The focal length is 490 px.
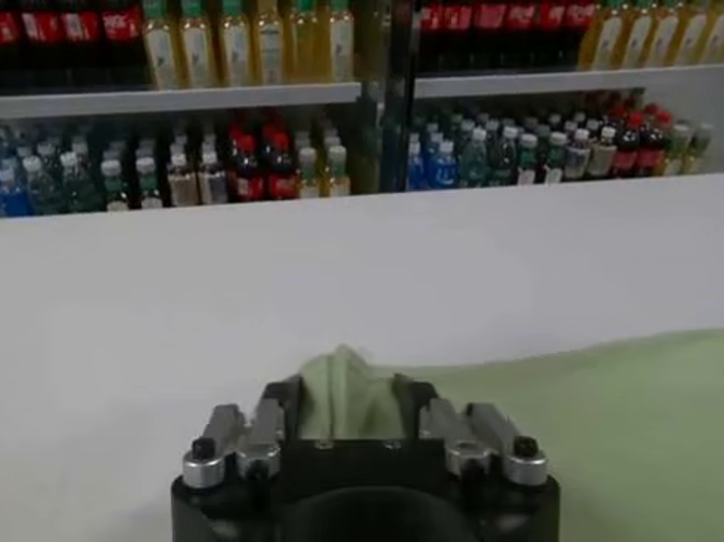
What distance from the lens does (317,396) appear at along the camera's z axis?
245 mm

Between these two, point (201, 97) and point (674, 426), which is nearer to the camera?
point (674, 426)

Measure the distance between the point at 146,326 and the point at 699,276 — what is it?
358 mm

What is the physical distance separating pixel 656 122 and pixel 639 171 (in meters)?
0.125

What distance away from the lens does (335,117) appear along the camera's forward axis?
1.260 metres

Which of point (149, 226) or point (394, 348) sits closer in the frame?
point (394, 348)

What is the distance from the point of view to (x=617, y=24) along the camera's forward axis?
3.774 feet

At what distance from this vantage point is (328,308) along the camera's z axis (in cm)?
29.0

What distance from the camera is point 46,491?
0.181m

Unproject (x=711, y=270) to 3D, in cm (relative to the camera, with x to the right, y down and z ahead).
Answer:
(23.8, 0.0, 35.3)

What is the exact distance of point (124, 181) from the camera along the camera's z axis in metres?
1.040

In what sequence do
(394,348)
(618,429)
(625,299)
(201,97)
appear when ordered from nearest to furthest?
(618,429)
(394,348)
(625,299)
(201,97)

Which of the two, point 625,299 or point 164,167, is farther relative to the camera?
point 164,167

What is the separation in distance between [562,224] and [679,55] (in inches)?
44.43

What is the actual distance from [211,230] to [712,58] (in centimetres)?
139.7

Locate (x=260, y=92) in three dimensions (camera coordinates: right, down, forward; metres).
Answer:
(-0.211, -0.368, 0.991)

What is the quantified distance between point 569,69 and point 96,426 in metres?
1.261

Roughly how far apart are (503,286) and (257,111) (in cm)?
103.0

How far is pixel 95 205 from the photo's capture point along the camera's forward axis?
103.2cm

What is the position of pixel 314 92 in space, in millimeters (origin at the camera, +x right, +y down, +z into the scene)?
(-101, -376, 1022)

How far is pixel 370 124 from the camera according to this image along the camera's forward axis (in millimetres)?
1047

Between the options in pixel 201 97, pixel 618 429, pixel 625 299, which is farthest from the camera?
pixel 201 97

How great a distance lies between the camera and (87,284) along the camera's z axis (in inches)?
11.50
